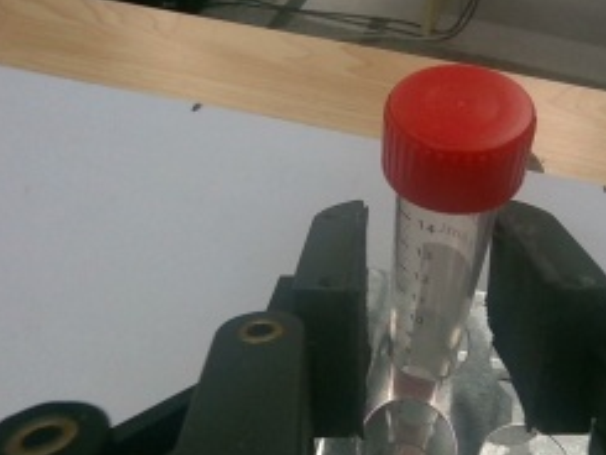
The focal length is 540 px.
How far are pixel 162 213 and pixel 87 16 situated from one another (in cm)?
20.3

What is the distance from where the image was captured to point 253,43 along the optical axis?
1.145 feet

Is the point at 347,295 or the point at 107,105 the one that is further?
the point at 107,105

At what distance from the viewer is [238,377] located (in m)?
0.07

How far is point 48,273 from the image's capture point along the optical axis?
22.5 centimetres

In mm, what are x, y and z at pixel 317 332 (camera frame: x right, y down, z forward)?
(2, 15, 76)

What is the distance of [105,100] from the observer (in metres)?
0.29

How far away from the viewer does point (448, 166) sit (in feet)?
0.19

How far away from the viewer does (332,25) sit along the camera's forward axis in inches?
60.38

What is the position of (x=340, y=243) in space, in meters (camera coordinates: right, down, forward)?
(0.006, 0.003, 0.088)

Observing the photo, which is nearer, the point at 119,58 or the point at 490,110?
the point at 490,110

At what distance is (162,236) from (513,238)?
173 mm

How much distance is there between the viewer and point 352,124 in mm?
298

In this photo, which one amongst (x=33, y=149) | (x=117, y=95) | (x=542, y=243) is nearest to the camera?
(x=542, y=243)

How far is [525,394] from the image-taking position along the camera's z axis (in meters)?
0.08

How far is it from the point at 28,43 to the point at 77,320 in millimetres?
222

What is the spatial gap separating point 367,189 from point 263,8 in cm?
149.1
